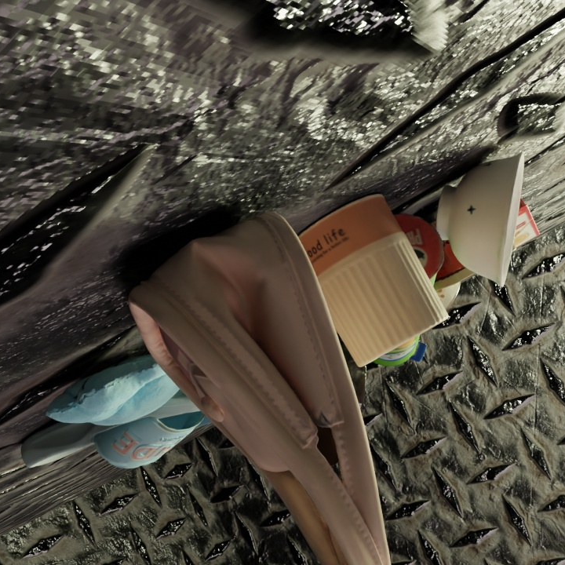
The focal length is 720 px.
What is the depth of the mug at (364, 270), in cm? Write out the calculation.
Endpoints: (333, 212), (404, 344)
Real size ≈ 11.6 cm
Apparent size = √((404 − 333)² + (344 − 212)²) = 150 px
Depth = focal length × real size / apparent size = 720 × 11.6 / 150 = 55.7 cm
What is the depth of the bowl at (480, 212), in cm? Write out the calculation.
Endpoints: (520, 153), (499, 286)
Real size ≈ 11.9 cm
Apparent size = √((520 − 499)² + (286 − 153)²) = 135 px
Depth = focal length × real size / apparent size = 720 × 11.9 / 135 = 63.5 cm
